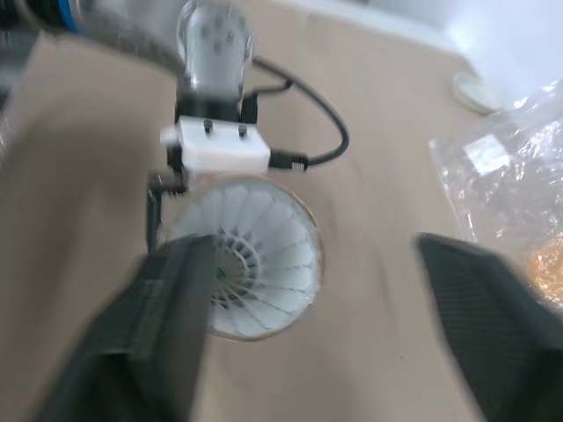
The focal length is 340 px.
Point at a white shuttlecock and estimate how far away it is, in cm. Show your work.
Pixel: (247, 232)
Edge pixels: (219, 180), (288, 326)
Span in the image = √((288 − 219)² + (326 − 180)²) = 161 px
Real span ≈ 8.0 cm
Depth = focal length × real span ÷ span in the image = 340 × 8.0 ÷ 161 = 16.9 cm
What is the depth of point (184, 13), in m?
0.242
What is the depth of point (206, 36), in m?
0.239
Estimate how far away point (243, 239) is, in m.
0.181
